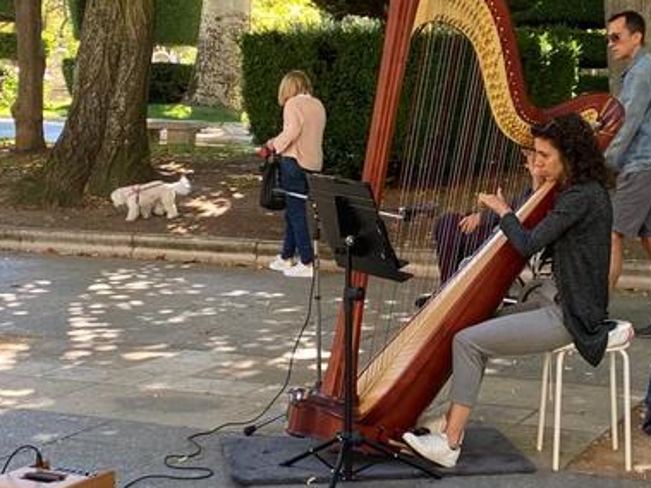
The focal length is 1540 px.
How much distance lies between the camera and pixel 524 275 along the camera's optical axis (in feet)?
29.2

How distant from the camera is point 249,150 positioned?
19940mm

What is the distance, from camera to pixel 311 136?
12398mm

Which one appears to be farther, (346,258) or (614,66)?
(614,66)

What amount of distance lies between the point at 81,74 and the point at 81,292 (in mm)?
4281

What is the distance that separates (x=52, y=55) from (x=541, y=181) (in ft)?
149

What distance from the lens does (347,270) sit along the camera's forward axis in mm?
6384

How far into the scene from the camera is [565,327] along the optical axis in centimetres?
657

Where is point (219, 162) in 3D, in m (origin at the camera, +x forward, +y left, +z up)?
(18.05, 1.24, 0.95)

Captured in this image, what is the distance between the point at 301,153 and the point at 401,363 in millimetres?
5768

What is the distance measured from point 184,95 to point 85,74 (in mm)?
15164

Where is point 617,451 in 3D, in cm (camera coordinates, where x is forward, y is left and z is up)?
(687, -131, -93)

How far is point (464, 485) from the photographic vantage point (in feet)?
20.9

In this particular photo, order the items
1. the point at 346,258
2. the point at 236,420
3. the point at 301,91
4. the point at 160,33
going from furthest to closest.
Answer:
the point at 160,33 → the point at 301,91 → the point at 236,420 → the point at 346,258

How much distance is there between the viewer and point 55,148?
15.5 meters

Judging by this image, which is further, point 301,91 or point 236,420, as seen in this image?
point 301,91

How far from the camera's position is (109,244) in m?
14.0

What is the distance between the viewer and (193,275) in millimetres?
12664

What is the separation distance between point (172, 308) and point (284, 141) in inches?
75.6

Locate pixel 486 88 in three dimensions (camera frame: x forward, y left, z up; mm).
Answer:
(6652, -699, 673)

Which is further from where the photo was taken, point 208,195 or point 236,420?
point 208,195

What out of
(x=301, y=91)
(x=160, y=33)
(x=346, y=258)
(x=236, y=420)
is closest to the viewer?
(x=346, y=258)

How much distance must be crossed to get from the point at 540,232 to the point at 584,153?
1.40ft
